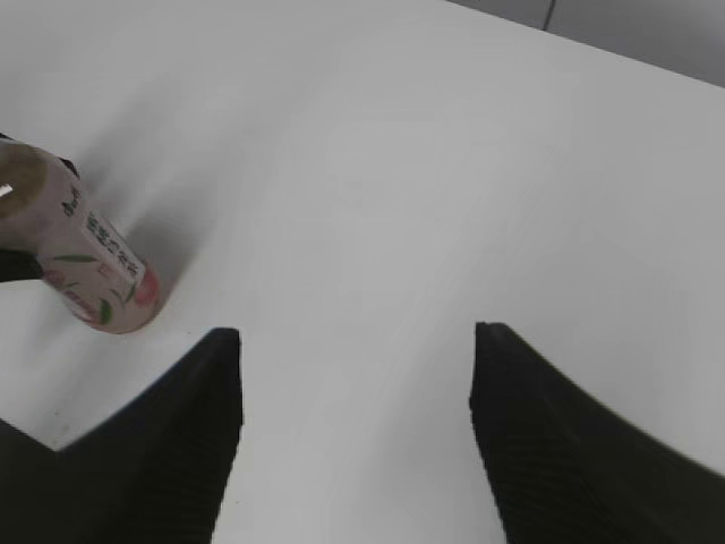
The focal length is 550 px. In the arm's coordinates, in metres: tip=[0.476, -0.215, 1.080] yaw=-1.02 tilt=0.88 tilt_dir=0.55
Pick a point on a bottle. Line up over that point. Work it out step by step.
Bottle: pixel (96, 261)
Spot straight below the gripper: (357, 476)
Error right in the picture ≈ -0.163 m
Error up in the picture ≈ 0.122 m
Picture right, in the arm's axes = (cos(yaw), sin(yaw)) = (cos(-1.02), sin(-1.02)) = (0.523, -0.852)
Picture up, in the arm's axes = (-sin(yaw), cos(yaw)) = (0.852, 0.523)
Move = error right · picture right + error up · picture up = -0.163 · (0.523, -0.852) + 0.122 · (0.852, 0.523) = (0.019, 0.203) m
Goal = tip + move = (0.476, -0.215) + (0.019, 0.203) = (0.495, -0.012) m
Distance to move = √(0.019² + 0.203²) = 0.204 m
Lined up to begin with (within 0.02 m)? 0.204 ≥ 0.02, so no
